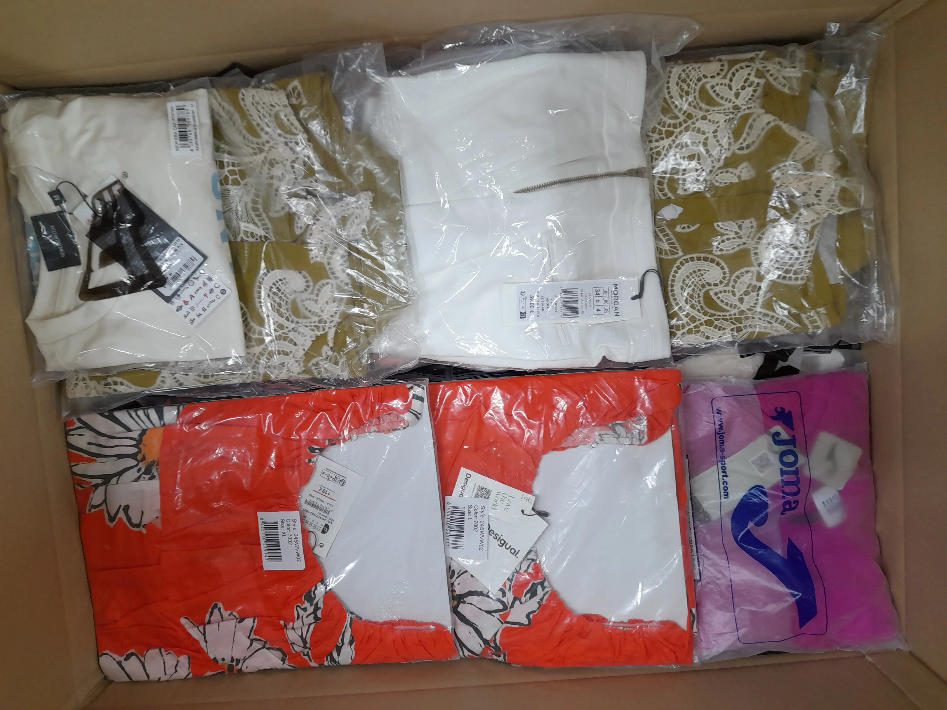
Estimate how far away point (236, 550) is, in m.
0.602
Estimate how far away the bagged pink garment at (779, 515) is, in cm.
60.5
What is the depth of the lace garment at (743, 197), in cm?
57.2
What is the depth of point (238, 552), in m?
0.602
